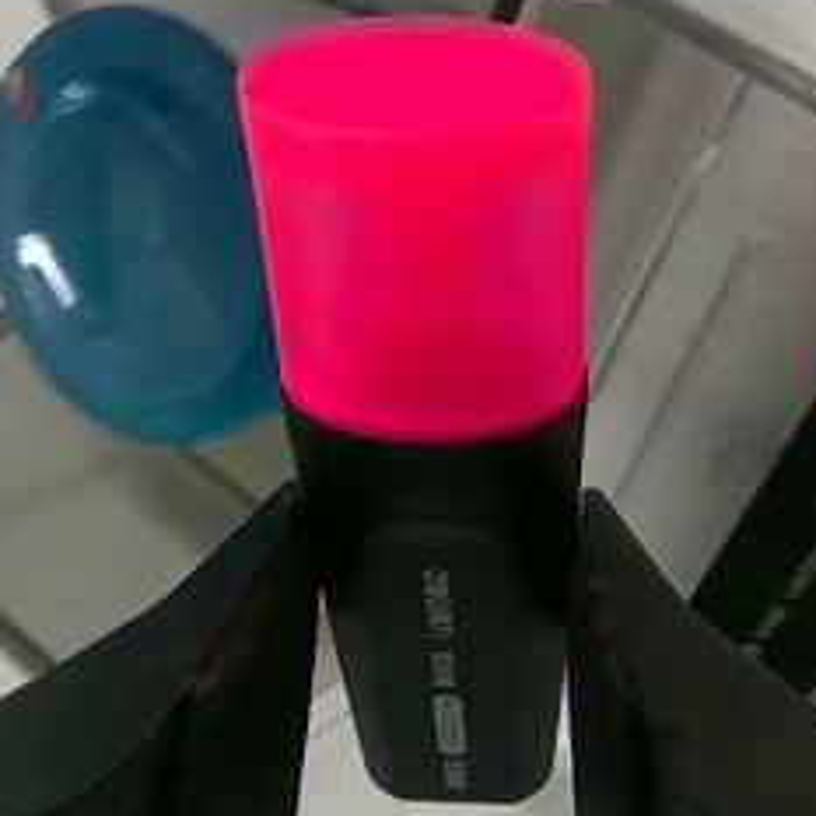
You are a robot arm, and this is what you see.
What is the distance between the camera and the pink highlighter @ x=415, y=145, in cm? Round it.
roughly 10 centimeters

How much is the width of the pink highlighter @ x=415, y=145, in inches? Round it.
roughly 1 inch

